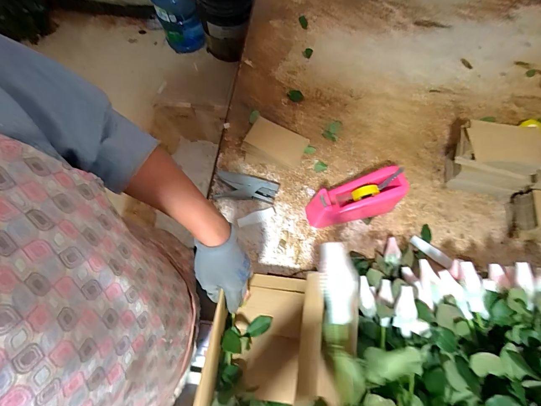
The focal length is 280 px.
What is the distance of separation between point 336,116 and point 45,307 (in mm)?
700

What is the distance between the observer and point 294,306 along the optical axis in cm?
53.3

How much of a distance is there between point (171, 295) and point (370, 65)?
76.0 centimetres

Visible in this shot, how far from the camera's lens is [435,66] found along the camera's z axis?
77.7 centimetres

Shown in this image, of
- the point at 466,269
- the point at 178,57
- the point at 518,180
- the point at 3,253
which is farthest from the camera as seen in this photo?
the point at 178,57

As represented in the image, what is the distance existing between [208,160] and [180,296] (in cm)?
115.9

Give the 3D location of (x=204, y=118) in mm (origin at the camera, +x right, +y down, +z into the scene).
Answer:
(-306, -390, 1305)

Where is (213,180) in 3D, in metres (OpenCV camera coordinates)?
(-0.136, -0.053, 0.680)

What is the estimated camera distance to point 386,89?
2.526 feet

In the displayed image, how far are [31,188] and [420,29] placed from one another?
3.365 ft

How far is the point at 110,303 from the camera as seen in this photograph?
259mm

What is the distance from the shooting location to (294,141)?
67.6 centimetres

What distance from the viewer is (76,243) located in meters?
0.229

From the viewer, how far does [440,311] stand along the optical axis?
1.515 feet

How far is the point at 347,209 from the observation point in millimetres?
595

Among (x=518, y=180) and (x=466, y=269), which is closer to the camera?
(x=466, y=269)

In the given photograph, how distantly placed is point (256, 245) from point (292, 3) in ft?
2.359

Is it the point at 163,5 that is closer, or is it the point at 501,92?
the point at 501,92

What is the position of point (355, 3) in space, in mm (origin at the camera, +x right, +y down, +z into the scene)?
(253, -591, 843)

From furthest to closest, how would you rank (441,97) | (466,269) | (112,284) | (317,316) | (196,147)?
(196,147) → (441,97) → (466,269) → (317,316) → (112,284)

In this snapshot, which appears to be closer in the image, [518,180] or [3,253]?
[3,253]

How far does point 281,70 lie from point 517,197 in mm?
650

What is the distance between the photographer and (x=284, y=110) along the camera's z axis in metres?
0.751
